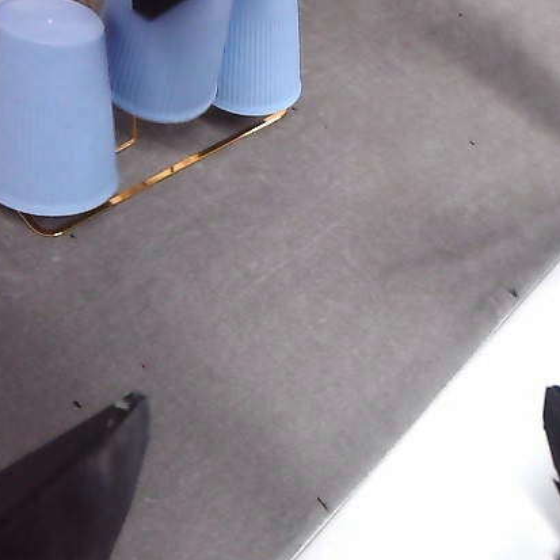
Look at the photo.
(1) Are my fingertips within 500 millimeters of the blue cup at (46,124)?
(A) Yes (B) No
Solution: (A)
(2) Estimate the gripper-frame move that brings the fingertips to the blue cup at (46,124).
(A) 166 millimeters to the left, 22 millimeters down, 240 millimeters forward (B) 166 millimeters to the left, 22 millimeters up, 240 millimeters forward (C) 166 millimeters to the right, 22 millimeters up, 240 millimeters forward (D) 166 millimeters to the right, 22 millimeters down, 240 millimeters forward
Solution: (B)
